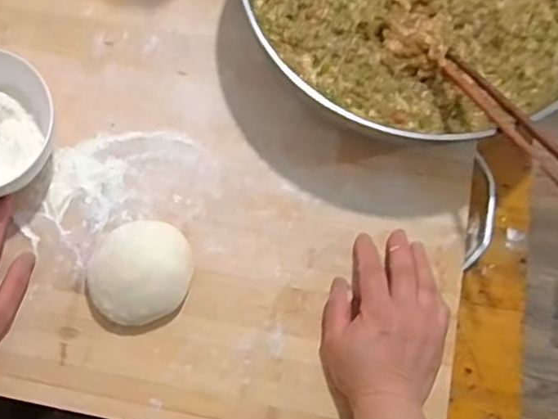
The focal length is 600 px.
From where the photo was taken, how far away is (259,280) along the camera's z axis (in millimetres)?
529

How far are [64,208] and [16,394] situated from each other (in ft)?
0.547

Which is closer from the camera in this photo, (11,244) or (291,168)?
(11,244)

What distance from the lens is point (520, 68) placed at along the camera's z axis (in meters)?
0.594

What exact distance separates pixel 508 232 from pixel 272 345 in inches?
9.65

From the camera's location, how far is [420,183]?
58.0 centimetres

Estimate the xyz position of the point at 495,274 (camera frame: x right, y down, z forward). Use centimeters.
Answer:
(18.8, 6.2, 58.7)

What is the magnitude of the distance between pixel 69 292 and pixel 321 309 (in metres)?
0.219

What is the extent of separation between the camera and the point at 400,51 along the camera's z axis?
0.571 meters

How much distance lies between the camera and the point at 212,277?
1.712 ft

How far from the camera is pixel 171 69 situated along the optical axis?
574 mm

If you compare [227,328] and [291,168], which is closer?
[227,328]

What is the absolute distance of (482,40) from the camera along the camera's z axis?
592 millimetres

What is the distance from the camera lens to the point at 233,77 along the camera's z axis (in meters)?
0.580

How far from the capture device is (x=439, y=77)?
573 millimetres

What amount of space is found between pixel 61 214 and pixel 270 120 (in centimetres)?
21.1

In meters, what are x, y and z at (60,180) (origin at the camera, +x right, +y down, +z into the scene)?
(-0.198, -0.026, 0.520)

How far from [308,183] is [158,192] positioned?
0.443 feet

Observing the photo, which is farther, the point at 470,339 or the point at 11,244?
the point at 470,339

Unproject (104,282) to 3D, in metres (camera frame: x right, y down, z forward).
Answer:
(-0.143, 0.060, 0.472)

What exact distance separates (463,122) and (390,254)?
13.2cm
